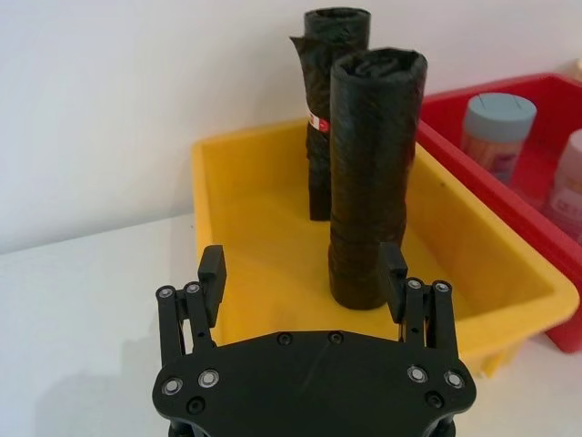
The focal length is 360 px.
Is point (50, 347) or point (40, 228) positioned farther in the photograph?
point (40, 228)

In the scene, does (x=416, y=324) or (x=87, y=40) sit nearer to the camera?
(x=416, y=324)

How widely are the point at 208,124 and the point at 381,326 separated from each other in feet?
0.737

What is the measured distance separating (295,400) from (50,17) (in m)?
0.296

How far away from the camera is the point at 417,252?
0.958ft

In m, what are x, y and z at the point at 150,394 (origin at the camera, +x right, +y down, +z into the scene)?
(-0.090, 0.112, 0.227)

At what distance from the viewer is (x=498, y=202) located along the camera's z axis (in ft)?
0.770

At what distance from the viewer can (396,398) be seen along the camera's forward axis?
0.315 feet

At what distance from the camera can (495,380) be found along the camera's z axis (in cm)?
21.4

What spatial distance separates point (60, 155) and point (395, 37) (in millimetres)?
311

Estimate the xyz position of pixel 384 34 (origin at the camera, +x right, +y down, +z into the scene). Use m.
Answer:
(0.082, -0.162, 0.311)

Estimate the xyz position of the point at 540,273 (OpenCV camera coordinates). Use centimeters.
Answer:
(12.9, 2.8, 18.3)

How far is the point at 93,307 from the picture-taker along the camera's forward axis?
28.1cm

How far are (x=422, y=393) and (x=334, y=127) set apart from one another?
12.6 centimetres

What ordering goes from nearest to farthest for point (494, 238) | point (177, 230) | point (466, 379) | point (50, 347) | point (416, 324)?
point (466, 379)
point (416, 324)
point (494, 238)
point (50, 347)
point (177, 230)

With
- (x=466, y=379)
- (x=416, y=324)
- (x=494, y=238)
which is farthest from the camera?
(x=494, y=238)

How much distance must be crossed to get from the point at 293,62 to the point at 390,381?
0.911 ft

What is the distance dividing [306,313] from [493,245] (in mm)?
130

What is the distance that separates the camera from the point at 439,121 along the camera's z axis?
0.359m

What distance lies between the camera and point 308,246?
30.9 centimetres

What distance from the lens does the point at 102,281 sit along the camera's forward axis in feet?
0.983

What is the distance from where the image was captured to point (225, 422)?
91mm

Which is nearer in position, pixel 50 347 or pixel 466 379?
pixel 466 379
